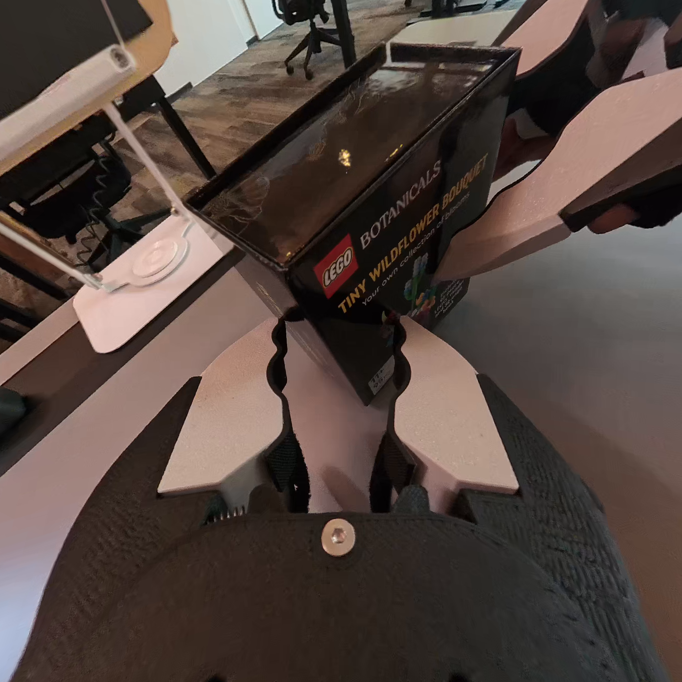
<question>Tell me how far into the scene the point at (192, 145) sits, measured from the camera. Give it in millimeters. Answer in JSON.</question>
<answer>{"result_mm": 1553}</answer>
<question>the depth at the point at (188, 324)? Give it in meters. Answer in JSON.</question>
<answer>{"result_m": 0.292}</answer>
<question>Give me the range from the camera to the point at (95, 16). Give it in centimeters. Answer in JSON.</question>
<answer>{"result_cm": 22.2}</answer>
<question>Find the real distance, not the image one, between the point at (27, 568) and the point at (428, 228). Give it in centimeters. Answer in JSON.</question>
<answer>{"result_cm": 34.9}</answer>
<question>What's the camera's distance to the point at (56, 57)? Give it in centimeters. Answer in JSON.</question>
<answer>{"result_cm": 21.6}</answer>
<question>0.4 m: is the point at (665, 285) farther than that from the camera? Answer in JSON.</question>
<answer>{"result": false}</answer>
